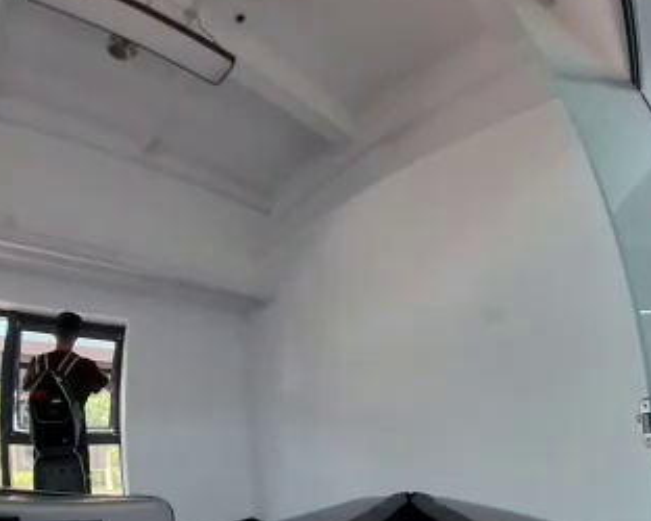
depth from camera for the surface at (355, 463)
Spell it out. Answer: one hundred sixty centimetres
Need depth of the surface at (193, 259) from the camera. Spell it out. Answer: two hundred seventy-six centimetres
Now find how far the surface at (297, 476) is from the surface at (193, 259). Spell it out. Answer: one hundred ninety-four centimetres
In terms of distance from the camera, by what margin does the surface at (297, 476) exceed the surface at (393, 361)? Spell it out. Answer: thirty-four centimetres
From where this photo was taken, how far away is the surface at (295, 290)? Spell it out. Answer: two hundred fifty-one centimetres
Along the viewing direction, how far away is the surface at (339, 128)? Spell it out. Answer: two hundred fifty-eight centimetres
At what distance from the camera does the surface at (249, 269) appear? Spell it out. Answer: three hundred eight centimetres
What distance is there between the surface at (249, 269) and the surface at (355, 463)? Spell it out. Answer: two hundred three centimetres
